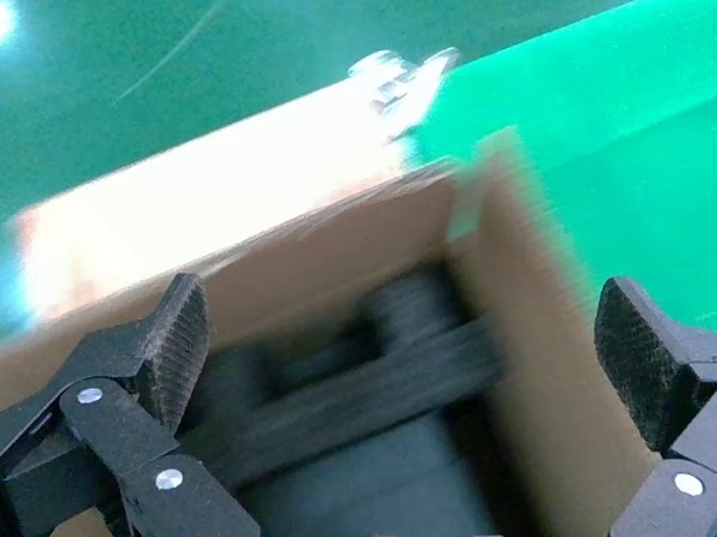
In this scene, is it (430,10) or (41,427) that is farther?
(430,10)

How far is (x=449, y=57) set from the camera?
43.0cm

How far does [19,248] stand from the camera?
422 mm

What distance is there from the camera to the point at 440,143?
41.9 centimetres

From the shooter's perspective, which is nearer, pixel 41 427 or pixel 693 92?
pixel 41 427

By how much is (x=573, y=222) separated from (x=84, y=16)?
373 mm

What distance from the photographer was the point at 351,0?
1.434 ft

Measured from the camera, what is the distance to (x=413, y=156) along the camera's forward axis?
418 mm

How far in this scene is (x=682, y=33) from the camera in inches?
16.59

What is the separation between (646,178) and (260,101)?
27.0cm

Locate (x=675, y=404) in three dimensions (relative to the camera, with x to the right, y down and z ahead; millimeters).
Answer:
(62, 27, 119)

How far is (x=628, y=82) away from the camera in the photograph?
1.373 feet

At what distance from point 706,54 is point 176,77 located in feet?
1.216

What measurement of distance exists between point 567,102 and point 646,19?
0.084 m

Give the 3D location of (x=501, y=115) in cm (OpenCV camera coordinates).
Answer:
(9.8, -10.5, 41.9)

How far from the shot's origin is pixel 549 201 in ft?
1.349

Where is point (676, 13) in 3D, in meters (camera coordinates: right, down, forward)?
(0.223, -0.179, 0.423)

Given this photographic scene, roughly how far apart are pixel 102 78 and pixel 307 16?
0.495 ft

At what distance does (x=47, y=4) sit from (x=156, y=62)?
92 millimetres

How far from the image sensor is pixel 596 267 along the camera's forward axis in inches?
15.94

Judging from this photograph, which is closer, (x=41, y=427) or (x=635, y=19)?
(x=41, y=427)
